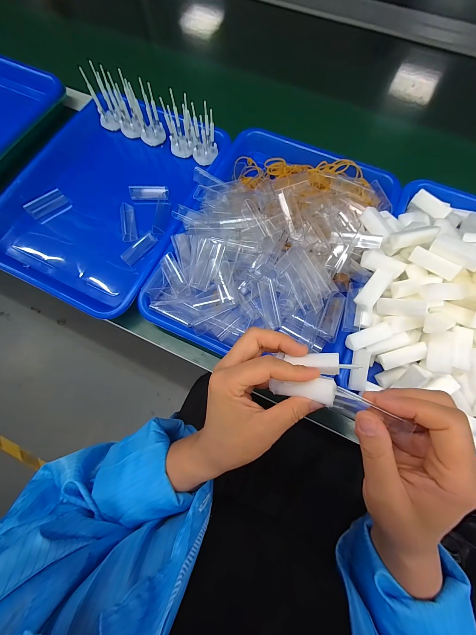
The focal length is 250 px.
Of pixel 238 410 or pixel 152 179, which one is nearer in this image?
pixel 238 410

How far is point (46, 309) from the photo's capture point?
1284 millimetres

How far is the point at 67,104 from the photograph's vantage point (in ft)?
1.444

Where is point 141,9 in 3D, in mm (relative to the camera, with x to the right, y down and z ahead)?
(-413, -1317, 1078)

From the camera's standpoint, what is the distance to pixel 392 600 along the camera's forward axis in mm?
190

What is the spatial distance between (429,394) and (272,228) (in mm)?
221

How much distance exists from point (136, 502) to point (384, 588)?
0.698 ft

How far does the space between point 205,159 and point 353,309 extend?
31.4cm

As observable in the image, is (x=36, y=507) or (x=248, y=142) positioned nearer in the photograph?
(x=36, y=507)

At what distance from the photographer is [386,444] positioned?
16.8 centimetres

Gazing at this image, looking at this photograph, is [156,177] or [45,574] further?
[156,177]

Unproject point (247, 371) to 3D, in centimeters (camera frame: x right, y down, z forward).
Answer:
(0.8, 4.1, 19.3)

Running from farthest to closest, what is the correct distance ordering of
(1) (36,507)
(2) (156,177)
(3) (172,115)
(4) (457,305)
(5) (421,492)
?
1. (2) (156,177)
2. (3) (172,115)
3. (4) (457,305)
4. (1) (36,507)
5. (5) (421,492)

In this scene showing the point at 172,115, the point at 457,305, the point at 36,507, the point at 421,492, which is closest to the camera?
the point at 421,492

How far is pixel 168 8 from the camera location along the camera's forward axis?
3.560 feet

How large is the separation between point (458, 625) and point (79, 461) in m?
0.345

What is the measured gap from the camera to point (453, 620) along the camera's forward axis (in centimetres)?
18.4

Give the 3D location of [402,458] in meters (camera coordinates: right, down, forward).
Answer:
(0.130, 0.111, 0.199)

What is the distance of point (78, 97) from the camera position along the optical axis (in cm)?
45.1

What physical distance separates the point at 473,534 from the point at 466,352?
1.504ft

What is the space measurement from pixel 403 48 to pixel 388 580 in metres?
0.940

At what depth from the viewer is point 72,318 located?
1464mm

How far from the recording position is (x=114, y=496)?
23.7cm
